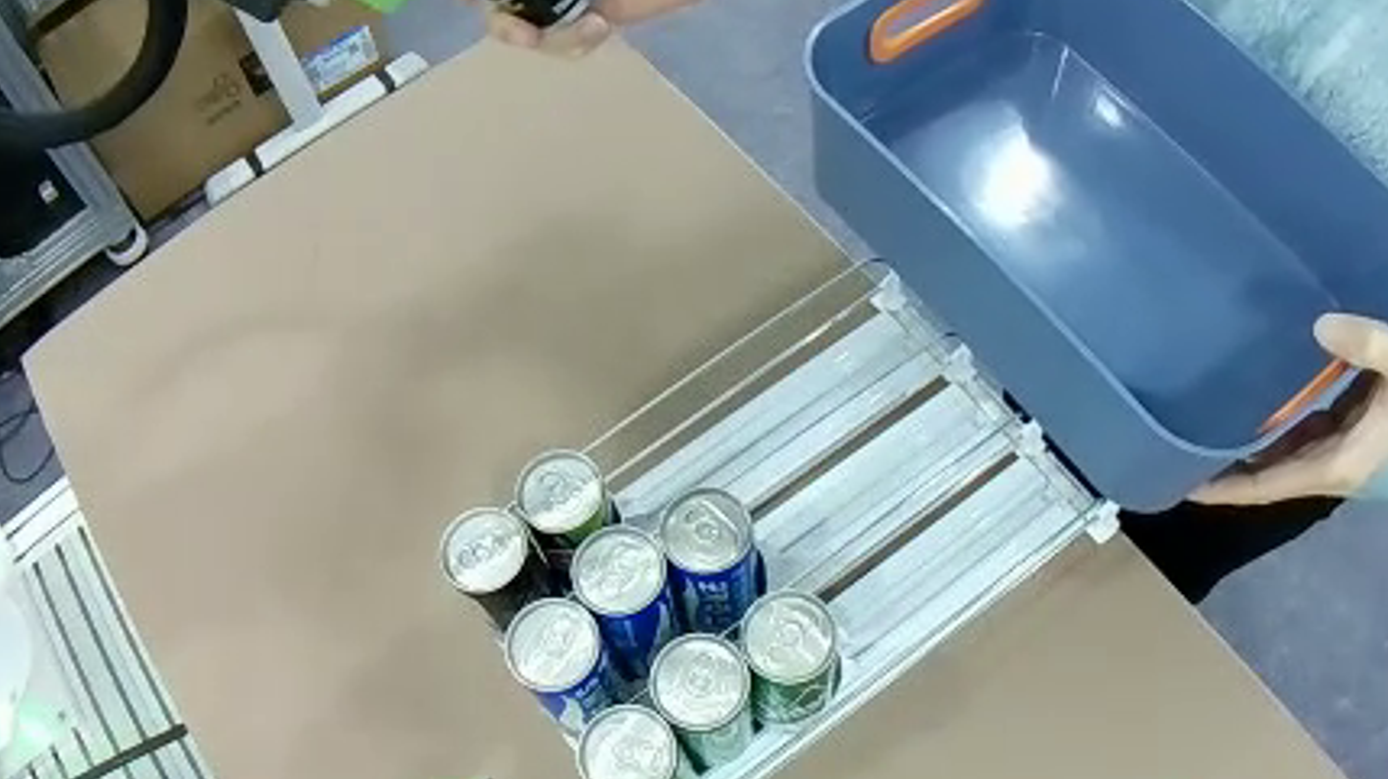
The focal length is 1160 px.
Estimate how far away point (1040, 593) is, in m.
0.761
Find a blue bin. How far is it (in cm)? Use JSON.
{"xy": [1088, 182], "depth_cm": 61.7}
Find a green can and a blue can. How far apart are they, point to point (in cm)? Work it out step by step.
Green can: pixel (791, 635), depth ≈ 60.6 cm
Blue can: pixel (619, 564), depth ≈ 62.2 cm
Gap across the image ≈ 9.9 cm
Depth gap = 62.2 - 60.6 = 1.6 cm
Distance = √(gap across the image² + depth gap²) = √(9.9² + 1.6²) = 10.0 cm
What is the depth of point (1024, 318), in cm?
51.2
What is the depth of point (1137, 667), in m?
0.738
